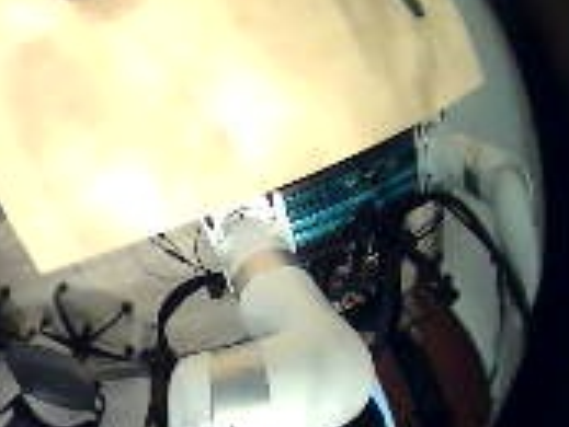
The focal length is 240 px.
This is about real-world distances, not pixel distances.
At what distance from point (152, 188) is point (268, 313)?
0.225m

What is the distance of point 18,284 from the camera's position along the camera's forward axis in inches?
32.03

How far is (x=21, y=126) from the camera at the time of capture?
0.202m

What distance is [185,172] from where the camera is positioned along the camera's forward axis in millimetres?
330

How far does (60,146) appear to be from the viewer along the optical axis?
241 millimetres

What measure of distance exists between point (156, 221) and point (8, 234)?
1.273m

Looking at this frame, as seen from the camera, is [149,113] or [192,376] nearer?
[192,376]

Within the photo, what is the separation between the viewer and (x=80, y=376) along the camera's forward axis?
62.3 cm

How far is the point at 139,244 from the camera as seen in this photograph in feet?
3.470

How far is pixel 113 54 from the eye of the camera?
24.2cm

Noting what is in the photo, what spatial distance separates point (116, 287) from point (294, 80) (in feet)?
4.169

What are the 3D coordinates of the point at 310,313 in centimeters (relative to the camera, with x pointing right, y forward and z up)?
(2.9, 22.9, -8.3)

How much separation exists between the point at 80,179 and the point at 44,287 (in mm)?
1284

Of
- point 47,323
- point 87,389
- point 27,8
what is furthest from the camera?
point 47,323

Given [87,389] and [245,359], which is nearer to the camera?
[245,359]

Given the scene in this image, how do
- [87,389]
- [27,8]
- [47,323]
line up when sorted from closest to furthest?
[27,8] < [87,389] < [47,323]

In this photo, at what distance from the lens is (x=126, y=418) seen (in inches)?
38.51

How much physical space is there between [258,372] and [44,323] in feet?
5.463

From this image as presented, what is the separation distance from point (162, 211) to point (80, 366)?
0.854 meters

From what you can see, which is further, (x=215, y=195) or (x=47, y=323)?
(x=47, y=323)

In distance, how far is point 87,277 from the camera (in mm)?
991

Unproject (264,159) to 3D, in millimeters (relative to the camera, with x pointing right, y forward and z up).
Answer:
(-25, 369, 75)

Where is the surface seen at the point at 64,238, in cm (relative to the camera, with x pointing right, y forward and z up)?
(-33.5, 28.3, -4.3)
